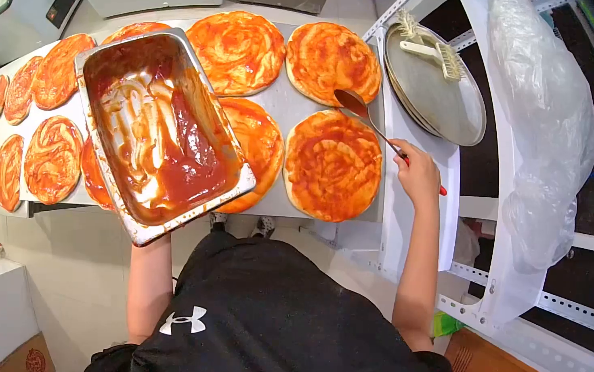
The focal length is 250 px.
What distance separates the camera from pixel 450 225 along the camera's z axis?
0.602m

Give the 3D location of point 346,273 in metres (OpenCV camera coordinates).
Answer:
(0.328, 0.547, 1.499)

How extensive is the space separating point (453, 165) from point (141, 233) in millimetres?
736

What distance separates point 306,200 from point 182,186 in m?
0.281

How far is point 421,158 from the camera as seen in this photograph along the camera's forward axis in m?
0.373

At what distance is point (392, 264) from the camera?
0.518m

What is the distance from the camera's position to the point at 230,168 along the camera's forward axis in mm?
287

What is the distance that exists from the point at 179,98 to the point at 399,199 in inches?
19.25

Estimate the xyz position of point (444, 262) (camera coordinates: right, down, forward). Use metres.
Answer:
(0.431, 0.202, 0.597)

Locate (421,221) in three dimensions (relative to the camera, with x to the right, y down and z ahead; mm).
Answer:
(200, 51, 357)

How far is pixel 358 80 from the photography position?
0.563 metres

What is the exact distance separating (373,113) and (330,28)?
254mm

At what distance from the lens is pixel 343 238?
907mm

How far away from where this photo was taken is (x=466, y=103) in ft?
1.799

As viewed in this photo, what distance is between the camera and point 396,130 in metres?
0.557

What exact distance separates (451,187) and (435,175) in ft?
1.021

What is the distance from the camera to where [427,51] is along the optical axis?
19.76 inches

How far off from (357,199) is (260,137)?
0.250 meters
